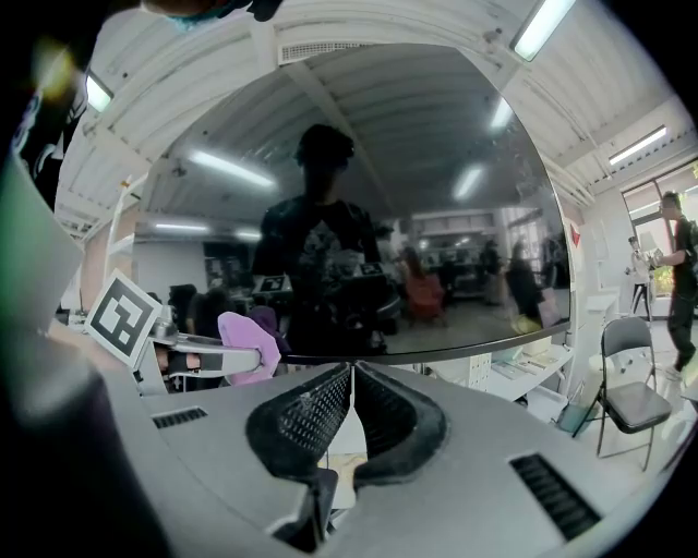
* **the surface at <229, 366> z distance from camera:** 13.9 centimeters.
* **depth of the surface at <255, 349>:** 17.8 centimeters.
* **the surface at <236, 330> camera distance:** 17.2 centimeters.
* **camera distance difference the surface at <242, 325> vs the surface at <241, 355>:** 2.7 centimeters.
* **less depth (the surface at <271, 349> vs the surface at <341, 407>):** The surface at <341, 407>.
